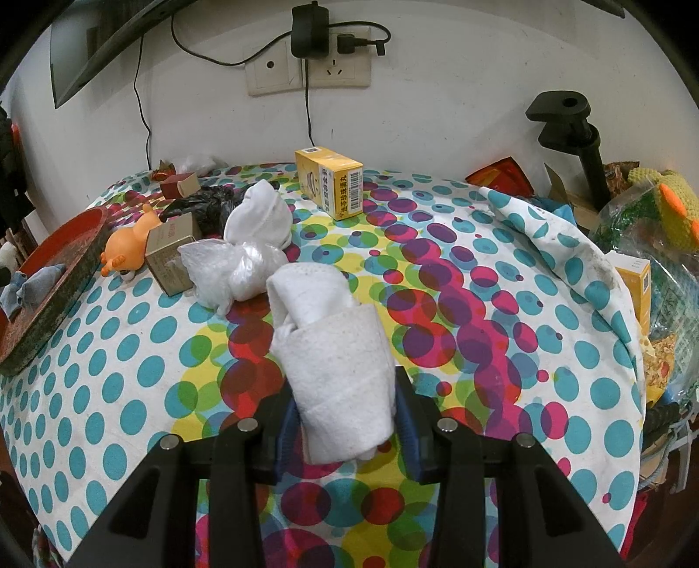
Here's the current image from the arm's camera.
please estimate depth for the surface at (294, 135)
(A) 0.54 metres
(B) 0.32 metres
(B) 0.32 metres

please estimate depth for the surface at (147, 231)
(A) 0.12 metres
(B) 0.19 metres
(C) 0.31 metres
(B) 0.19 metres

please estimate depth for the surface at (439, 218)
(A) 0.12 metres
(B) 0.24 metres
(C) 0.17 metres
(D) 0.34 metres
(B) 0.24 metres

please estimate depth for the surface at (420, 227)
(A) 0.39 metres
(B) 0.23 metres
(B) 0.23 metres

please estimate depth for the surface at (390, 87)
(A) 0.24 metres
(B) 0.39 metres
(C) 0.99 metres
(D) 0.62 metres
(A) 0.24 metres

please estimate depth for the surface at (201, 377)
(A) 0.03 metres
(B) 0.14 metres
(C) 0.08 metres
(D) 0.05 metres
(B) 0.14 metres

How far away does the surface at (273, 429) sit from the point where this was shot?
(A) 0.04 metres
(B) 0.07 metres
(B) 0.07 metres

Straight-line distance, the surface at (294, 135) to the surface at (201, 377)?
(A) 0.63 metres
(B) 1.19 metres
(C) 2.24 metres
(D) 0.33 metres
(D) 0.33 metres

